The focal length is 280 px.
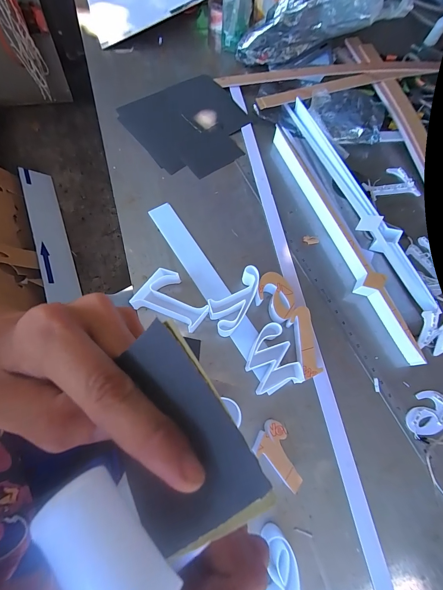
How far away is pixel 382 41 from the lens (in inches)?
35.69

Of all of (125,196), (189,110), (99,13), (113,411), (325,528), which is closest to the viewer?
(113,411)

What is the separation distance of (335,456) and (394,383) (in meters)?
0.181

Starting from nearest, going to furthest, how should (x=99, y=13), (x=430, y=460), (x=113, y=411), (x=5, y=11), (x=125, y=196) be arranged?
(x=113, y=411) → (x=430, y=460) → (x=125, y=196) → (x=99, y=13) → (x=5, y=11)

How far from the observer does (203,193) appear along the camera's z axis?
25.39 inches

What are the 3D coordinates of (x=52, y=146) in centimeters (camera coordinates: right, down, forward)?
(-101.9, -89.5, 167.3)

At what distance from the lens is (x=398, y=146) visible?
743mm

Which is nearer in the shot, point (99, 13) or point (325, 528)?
point (325, 528)

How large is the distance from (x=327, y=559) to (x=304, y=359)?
301 millimetres

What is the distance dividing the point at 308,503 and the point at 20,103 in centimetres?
253.5

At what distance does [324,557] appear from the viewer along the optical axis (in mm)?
429

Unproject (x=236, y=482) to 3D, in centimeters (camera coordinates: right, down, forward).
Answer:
(0.5, 6.2, 9.1)

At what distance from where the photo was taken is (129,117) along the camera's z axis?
2.422ft

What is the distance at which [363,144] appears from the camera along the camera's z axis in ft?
2.385

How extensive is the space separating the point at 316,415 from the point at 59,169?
183.8 centimetres

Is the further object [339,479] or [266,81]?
[266,81]

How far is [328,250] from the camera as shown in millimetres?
613

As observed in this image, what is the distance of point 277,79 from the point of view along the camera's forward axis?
769mm

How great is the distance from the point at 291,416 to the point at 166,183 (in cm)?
56.6

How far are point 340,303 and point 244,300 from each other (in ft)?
0.696

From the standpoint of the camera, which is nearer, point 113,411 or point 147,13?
point 113,411

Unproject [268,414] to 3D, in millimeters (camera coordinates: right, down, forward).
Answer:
(83, 212, 491)

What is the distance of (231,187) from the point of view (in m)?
0.654
